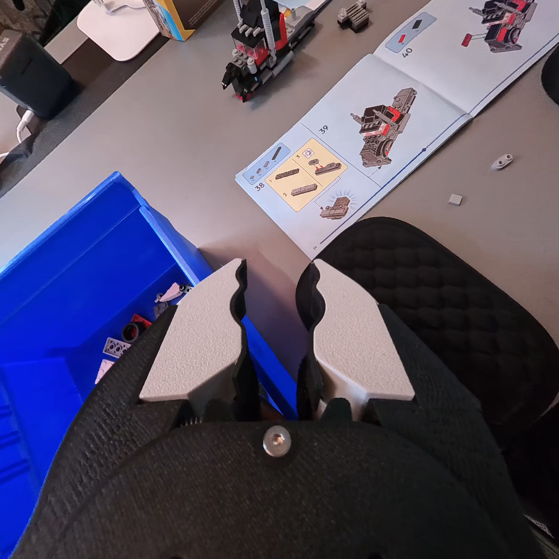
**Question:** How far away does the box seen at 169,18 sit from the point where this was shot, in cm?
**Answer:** I'd estimate 29.2cm.

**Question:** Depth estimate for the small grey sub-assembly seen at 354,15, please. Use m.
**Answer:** That's 0.256m.

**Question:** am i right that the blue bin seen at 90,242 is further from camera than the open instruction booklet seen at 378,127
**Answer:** no

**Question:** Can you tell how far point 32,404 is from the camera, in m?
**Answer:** Maybe 0.204m.

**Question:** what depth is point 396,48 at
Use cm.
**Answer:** Roughly 24.4cm from the viewpoint.

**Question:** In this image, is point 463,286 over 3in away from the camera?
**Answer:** yes

